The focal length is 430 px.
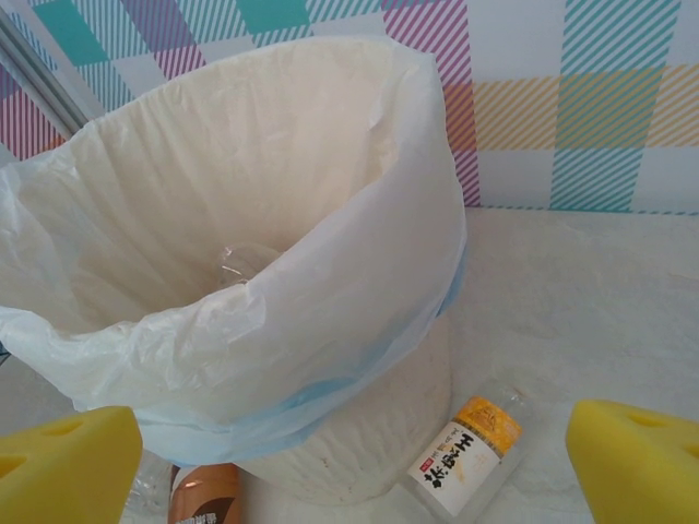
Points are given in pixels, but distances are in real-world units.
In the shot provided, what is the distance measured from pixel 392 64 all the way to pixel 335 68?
0.232ft

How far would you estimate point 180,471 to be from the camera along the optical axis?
1.213ft

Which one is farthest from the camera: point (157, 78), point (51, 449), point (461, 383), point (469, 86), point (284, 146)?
point (157, 78)

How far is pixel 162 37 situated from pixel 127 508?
57.0 centimetres

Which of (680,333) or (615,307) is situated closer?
(680,333)

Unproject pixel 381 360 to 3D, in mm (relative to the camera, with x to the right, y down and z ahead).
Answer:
(16, 43, 189)

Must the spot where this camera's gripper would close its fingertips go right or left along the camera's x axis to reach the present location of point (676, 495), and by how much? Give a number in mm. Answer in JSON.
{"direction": "right", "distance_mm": 48}

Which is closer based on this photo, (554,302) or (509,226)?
(554,302)

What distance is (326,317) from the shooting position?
6.14 inches

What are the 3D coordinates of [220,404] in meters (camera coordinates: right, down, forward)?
(-0.047, 0.053, 0.160)

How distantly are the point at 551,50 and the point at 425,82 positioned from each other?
0.969 feet

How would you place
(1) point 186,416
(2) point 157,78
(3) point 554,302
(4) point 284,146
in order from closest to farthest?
1. (1) point 186,416
2. (4) point 284,146
3. (3) point 554,302
4. (2) point 157,78

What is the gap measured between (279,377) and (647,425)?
0.12 meters

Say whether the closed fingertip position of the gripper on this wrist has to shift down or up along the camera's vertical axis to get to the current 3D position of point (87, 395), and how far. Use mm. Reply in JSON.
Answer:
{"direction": "down", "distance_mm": 19}

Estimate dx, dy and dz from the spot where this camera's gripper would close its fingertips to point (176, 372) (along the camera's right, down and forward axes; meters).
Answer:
(-0.060, 0.003, 0.056)

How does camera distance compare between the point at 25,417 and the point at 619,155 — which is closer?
the point at 619,155

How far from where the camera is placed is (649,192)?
49.0 centimetres

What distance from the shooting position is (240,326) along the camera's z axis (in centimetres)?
14.7

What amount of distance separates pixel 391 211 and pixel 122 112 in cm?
25.9

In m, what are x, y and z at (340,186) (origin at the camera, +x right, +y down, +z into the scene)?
(-0.004, -0.068, 0.379)

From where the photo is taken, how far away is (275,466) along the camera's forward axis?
0.908ft

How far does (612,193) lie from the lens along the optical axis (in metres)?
0.51

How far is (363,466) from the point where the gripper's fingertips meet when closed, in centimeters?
23.1

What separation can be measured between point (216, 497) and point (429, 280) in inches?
11.29

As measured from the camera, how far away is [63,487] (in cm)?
7.0

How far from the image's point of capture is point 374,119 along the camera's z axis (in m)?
0.28

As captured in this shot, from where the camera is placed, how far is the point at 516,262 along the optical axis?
0.50m
